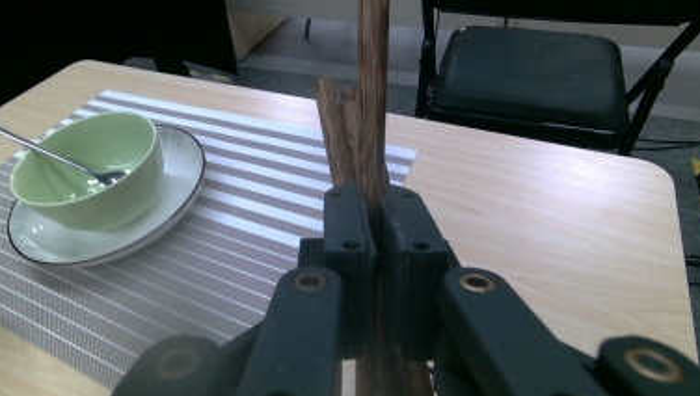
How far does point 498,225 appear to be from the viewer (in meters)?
0.340

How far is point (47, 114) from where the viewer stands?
0.523 meters

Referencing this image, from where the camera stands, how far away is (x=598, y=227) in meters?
0.332

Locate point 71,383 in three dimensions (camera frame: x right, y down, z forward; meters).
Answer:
(-0.195, 0.130, 0.274)

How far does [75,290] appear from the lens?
32.7cm

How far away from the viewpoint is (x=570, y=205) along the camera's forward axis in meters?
0.350

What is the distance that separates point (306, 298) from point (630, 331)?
0.291m

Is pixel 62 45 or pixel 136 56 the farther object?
pixel 136 56

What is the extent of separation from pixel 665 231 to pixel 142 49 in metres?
1.854

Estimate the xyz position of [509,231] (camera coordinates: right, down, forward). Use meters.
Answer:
(0.130, 0.027, 0.336)

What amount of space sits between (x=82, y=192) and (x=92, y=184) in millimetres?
11

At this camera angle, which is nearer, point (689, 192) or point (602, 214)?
point (602, 214)

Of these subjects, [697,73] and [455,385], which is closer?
[455,385]

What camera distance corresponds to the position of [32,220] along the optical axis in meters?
0.359

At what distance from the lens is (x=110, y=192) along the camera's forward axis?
1.006ft

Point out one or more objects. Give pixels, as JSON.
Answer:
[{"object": "chopsticks", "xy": [362, 145]}]

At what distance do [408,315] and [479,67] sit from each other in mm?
935

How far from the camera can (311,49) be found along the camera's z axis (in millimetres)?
1943
